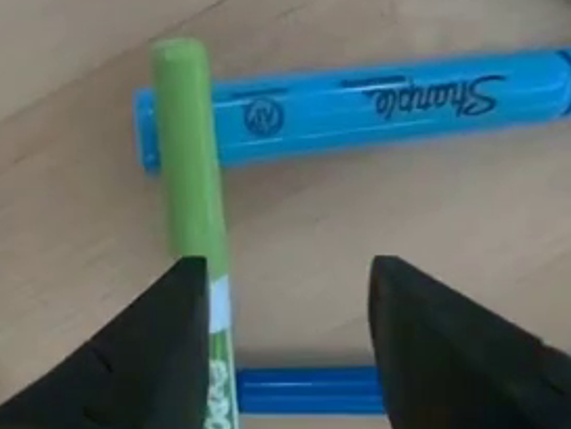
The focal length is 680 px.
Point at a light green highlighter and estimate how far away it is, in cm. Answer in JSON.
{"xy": [195, 201], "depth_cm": 13.1}
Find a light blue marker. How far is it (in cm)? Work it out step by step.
Location: (295, 114)
Edges: (447, 59), (456, 133)
Size in pixels = √((456 - 447)² + (133 - 59)²) = 75 px
Physical size ≈ 1.6 cm
Distance = focal length × physical size / size in pixels = 680 × 1.6 / 75 = 14.5 cm
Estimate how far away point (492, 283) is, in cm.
17.0
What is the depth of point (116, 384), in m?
0.07
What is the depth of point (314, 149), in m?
0.14
